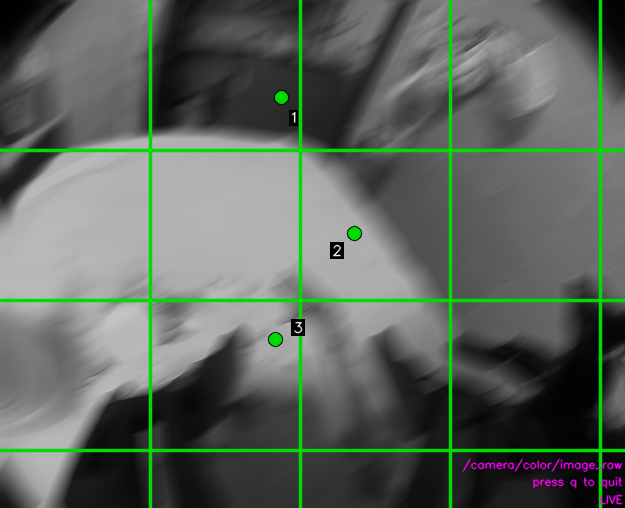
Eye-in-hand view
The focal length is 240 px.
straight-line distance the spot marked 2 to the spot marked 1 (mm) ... 912
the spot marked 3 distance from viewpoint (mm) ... 150
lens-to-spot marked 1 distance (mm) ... 818
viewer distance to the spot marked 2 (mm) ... 255
